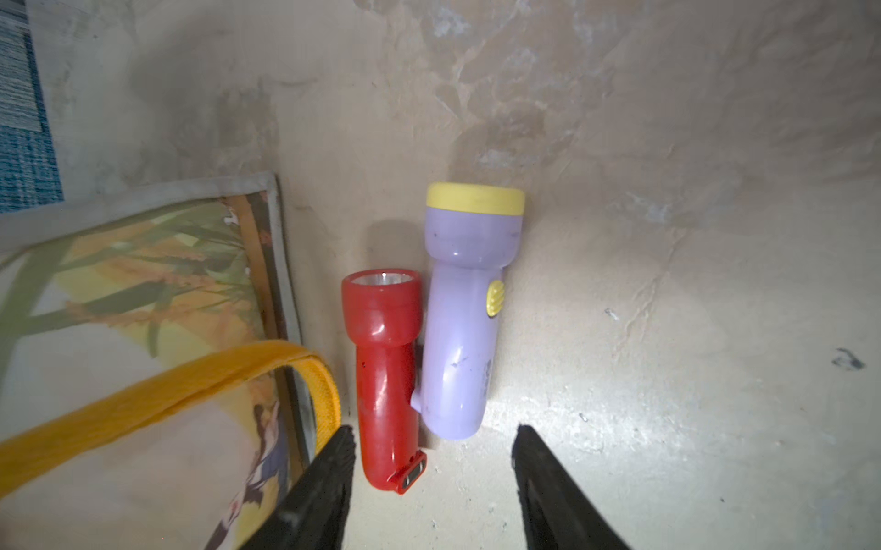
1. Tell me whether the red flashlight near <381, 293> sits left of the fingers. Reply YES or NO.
YES.
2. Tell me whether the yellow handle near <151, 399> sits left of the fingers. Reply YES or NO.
YES.
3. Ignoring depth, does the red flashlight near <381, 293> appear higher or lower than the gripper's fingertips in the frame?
In the frame, the red flashlight near <381, 293> appears higher than the gripper's fingertips.
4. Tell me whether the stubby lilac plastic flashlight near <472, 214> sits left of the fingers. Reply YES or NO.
NO.
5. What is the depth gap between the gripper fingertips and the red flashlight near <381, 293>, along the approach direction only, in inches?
Looks like 2.9 in.
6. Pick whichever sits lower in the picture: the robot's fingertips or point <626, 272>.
In the picture, the robot's fingertips appear lower than point <626, 272>.
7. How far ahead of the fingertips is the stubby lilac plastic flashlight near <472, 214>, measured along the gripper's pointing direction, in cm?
Still 6.2 cm.
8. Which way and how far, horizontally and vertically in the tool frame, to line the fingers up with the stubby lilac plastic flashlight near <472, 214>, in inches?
You'd move 0.6 in right and 2.0 in up.
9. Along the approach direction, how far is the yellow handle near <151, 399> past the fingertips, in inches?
About 0.6 in, forward only.
